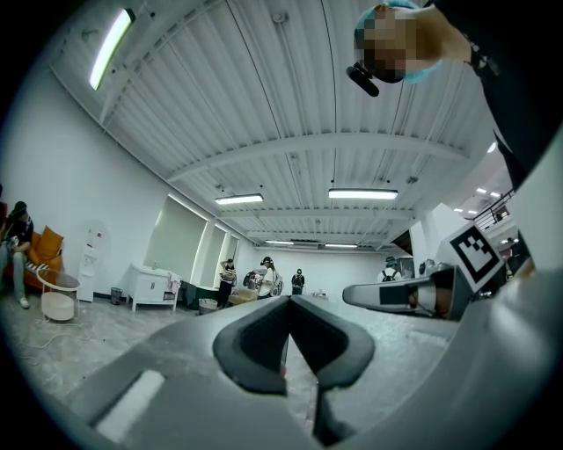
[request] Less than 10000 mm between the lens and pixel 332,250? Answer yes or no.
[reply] Yes
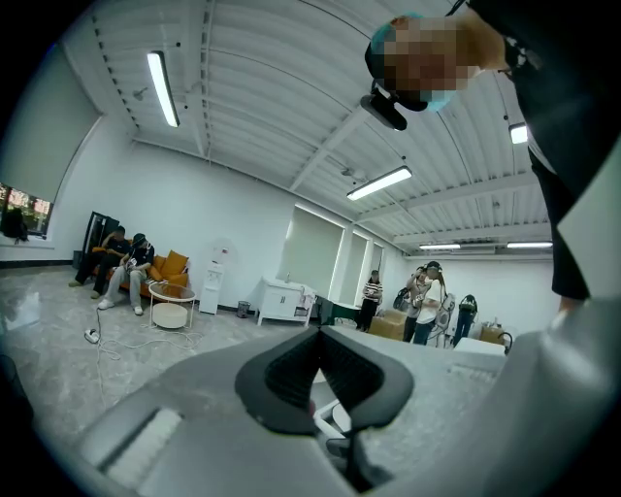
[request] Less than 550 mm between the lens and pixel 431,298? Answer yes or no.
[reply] No
